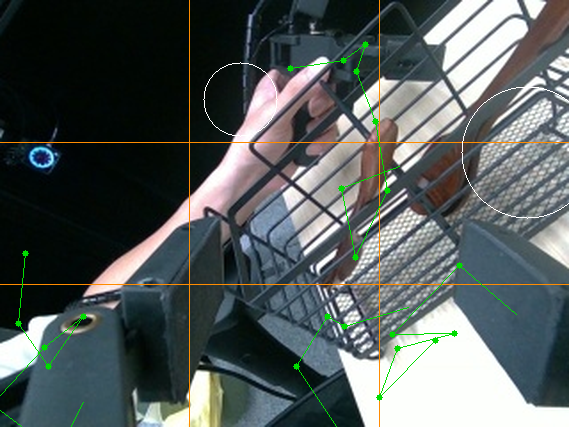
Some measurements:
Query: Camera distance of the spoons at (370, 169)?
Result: In this image, the depth of the spoons at (370, 169) is roughly 14.1 cm.
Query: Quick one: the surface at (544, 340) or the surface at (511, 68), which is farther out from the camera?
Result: Of the surface at (511, 68) and the surface at (544, 340), the more distant from the viewpoint is the surface at (511, 68).
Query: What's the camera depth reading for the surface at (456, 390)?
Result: The surface at (456, 390) lies at roughly 22.5 cm from the camera.
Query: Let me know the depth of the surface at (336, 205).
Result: The surface at (336, 205) appears at a camera distance of 37.4 cm.
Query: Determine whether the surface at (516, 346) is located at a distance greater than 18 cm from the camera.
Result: No
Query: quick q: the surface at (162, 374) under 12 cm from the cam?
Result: Yes
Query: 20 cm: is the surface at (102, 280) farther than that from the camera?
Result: Yes
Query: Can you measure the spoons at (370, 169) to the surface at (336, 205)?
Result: Between the spoons at (370, 169) and the surface at (336, 205), the distance is 23.3 cm.
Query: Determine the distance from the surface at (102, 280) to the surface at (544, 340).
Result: The real-world distance between the surface at (102, 280) and the surface at (544, 340) is approximately 39.8 cm.
